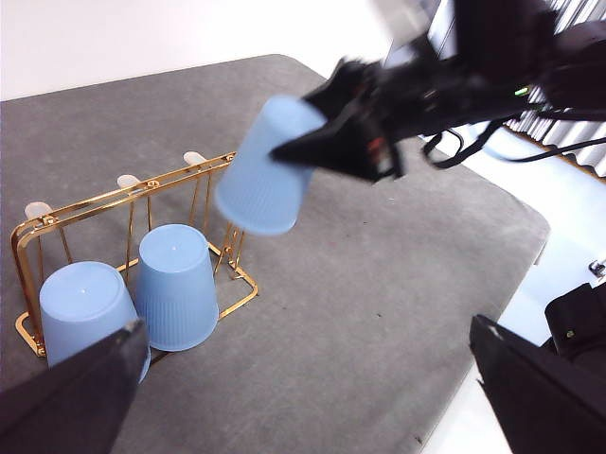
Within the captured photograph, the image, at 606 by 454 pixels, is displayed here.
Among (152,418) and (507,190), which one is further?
(507,190)

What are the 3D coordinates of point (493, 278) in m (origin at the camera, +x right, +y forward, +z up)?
(0.301, 0.707, -0.084)

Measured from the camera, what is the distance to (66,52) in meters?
0.74

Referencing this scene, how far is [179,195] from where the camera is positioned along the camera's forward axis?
2.132 feet

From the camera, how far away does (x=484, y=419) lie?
1.673 feet

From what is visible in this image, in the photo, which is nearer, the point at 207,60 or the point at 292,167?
the point at 292,167

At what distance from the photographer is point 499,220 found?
0.84 m

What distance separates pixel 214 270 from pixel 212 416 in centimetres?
18.8

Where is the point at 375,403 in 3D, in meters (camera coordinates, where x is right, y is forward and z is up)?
(0.073, 0.484, -0.198)

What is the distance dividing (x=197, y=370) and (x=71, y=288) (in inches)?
7.15

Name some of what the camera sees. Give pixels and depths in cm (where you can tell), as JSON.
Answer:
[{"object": "held cup", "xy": [265, 170], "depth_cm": 34.2}, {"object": "holder", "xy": [133, 203]}]

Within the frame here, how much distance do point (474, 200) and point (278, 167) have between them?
64.4 centimetres

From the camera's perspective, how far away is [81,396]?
9.2 cm

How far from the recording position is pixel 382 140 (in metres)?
0.31

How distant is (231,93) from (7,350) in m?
0.67

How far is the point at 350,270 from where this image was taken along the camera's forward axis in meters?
0.63

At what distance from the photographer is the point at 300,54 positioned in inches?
51.32

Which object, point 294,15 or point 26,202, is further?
point 294,15
